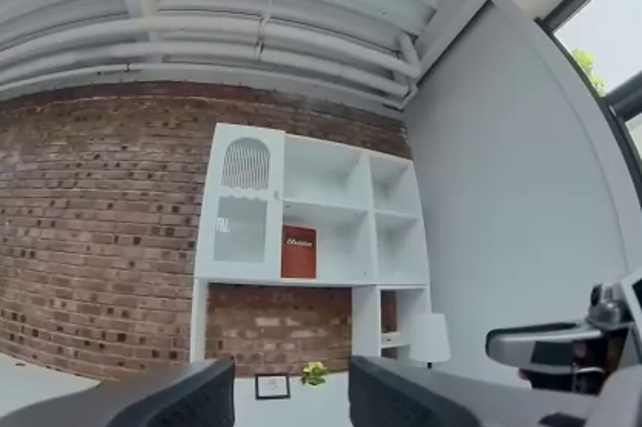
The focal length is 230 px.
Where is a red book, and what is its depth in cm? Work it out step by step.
Pixel: (298, 240)
Opposite edges: (298, 228), (298, 277)
Span in the image = 277 - 228 = 49 px
Physical span ~ 22.9 cm
Distance = focal length * physical span / span in the image = 230 * 22.9 / 49 = 107.5 cm
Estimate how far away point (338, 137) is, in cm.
147.4
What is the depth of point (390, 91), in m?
1.356
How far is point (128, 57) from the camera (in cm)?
108.0
